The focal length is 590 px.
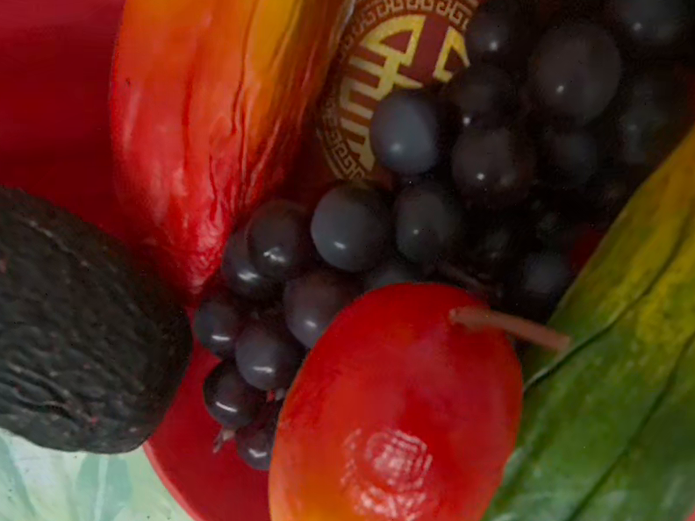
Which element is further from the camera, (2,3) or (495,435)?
(2,3)

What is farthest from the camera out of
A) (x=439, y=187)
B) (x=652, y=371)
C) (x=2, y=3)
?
(x=2, y=3)

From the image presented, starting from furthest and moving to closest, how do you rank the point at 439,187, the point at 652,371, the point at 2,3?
the point at 2,3, the point at 439,187, the point at 652,371

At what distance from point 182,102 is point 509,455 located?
0.362ft

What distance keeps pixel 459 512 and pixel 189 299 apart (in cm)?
9.6

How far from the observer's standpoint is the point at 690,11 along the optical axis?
12.1 centimetres

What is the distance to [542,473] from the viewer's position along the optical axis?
0.385 feet

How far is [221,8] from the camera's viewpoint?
145 millimetres

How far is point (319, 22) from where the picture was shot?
153 millimetres

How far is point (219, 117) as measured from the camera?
150 mm

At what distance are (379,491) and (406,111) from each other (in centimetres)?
7.5

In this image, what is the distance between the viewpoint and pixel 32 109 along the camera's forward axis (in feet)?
0.577

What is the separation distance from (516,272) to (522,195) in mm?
23

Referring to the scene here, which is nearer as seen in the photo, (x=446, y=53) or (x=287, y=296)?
(x=287, y=296)

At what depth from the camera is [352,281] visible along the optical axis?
13.7 cm

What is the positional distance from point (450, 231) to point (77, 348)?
8.9cm

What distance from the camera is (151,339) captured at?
14.8 cm

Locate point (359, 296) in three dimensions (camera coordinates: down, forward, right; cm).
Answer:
(0.9, 13.7, 0.3)

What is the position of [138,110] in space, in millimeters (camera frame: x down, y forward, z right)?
(-33, 157, -52)

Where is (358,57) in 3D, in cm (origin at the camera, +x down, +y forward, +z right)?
(-5.3, 17.9, 0.4)

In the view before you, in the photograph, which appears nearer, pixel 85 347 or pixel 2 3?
pixel 85 347

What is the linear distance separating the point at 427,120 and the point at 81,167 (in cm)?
10.3

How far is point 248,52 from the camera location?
0.144m
